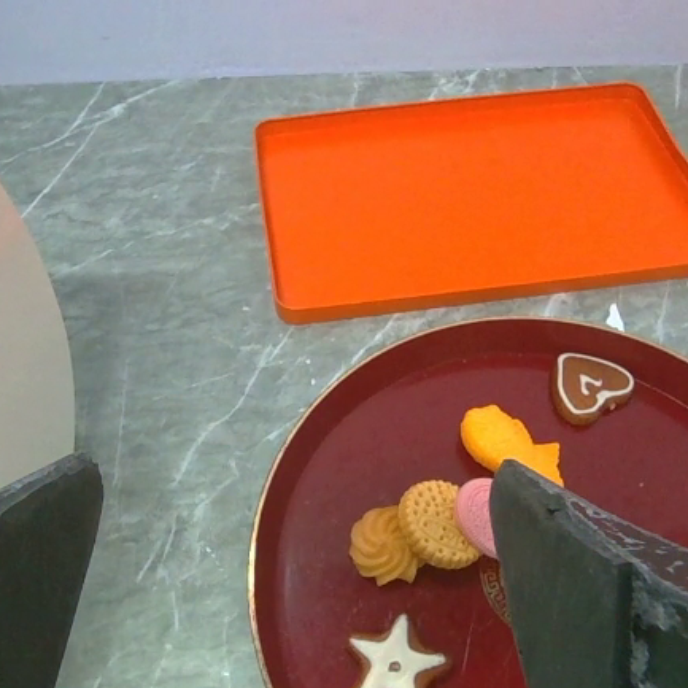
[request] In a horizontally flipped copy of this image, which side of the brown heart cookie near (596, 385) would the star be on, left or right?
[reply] right
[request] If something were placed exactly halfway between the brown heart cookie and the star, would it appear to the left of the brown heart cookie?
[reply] yes
